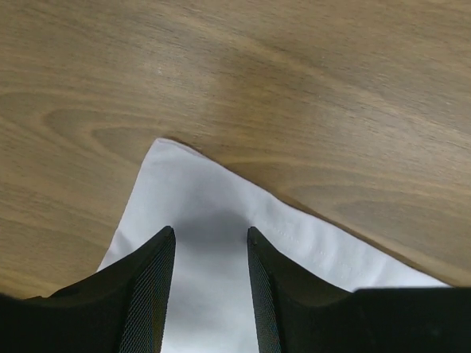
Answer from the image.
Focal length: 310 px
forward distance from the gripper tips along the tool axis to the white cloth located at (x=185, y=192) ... 1.6 cm
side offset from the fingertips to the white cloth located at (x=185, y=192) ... left: 1.1 cm
